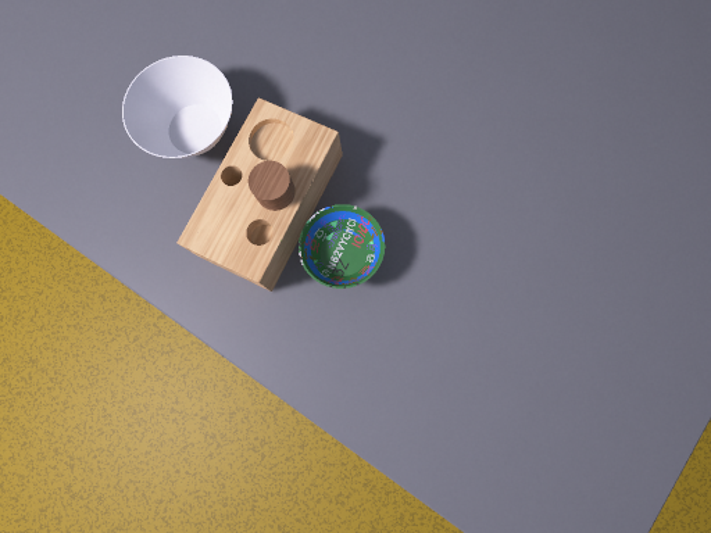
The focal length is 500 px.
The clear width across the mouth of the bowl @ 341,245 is 3 in.
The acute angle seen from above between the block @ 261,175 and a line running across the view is 64°.
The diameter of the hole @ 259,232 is 1 in.
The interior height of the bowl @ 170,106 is 2 in.
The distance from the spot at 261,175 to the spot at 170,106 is 7 in.
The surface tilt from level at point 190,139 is 0°.
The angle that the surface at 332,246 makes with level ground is 0°.
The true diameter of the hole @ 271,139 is 2 in.
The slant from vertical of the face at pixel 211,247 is 90°.
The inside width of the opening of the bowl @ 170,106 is 4 in.
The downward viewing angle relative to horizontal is 78°.
